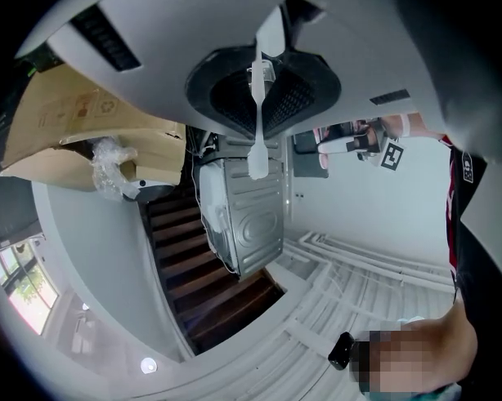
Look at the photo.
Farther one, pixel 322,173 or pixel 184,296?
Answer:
Pixel 322,173
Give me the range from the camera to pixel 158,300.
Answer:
1.02m
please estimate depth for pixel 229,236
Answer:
0.75m
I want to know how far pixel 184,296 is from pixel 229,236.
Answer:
1.18m
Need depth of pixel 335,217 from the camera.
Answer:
1.90m
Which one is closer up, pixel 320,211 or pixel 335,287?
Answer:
Pixel 335,287
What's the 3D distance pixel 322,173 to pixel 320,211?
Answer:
0.74m
